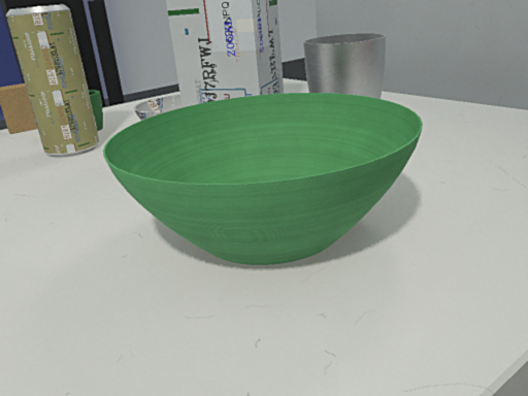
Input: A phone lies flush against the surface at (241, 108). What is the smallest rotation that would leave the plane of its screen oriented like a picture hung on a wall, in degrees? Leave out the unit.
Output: 19
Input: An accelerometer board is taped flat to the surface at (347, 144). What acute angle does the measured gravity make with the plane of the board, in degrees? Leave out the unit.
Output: 34
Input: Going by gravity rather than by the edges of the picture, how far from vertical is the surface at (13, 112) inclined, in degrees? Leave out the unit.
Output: 0
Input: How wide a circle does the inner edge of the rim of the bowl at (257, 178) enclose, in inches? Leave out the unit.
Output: 6.6
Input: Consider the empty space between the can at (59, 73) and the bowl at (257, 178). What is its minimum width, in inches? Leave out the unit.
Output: 6.8
